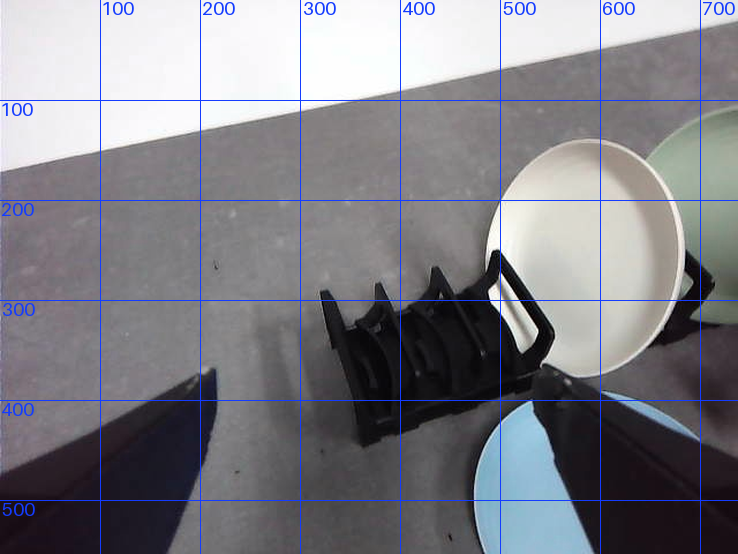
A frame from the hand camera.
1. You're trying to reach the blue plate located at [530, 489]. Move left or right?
right
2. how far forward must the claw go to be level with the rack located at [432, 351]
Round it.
33 cm
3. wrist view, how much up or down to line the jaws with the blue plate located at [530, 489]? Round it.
down: 24 cm
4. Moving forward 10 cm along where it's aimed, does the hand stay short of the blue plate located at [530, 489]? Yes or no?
yes
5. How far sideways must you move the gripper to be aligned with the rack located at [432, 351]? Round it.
right: 5 cm
